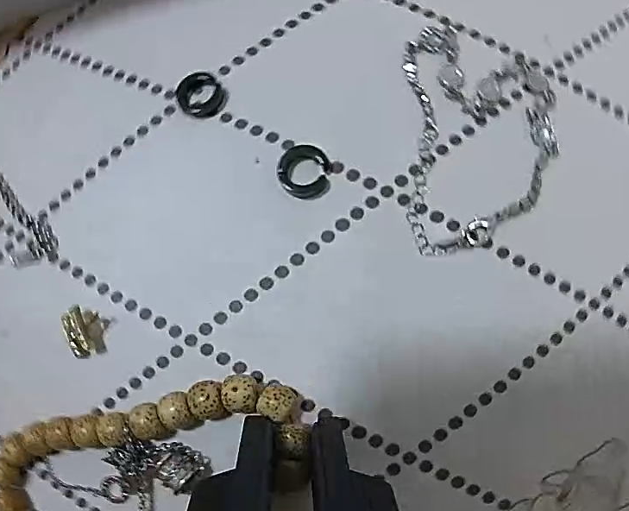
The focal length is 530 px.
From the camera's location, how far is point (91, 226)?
14.6 centimetres

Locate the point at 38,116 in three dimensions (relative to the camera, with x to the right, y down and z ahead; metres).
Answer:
(-0.090, -0.047, 0.155)

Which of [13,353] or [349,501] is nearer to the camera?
[349,501]

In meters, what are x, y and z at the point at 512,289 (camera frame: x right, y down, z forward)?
(0.053, 0.008, 0.135)

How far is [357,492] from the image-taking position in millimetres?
90

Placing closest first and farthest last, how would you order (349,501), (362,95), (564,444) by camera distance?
(349,501), (564,444), (362,95)

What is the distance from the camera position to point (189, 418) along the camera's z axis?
0.131 m

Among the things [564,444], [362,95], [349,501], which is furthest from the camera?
[362,95]

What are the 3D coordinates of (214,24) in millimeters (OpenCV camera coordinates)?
(-31, -74, 156)

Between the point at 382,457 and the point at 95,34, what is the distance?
6.31 inches

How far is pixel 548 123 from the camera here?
0.143 m

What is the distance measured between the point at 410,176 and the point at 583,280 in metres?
0.057

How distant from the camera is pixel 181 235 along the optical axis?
0.144m

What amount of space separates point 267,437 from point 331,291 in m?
0.042

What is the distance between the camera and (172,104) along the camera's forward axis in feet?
0.497

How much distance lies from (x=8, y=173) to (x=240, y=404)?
4.20 inches

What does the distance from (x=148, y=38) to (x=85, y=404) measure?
11.5cm

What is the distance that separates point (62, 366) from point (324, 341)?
0.250ft

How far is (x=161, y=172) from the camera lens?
0.484 ft

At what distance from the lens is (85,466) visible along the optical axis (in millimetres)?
132

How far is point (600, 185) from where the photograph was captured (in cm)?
13.9

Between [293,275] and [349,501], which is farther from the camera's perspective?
[293,275]

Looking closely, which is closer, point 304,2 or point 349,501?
point 349,501
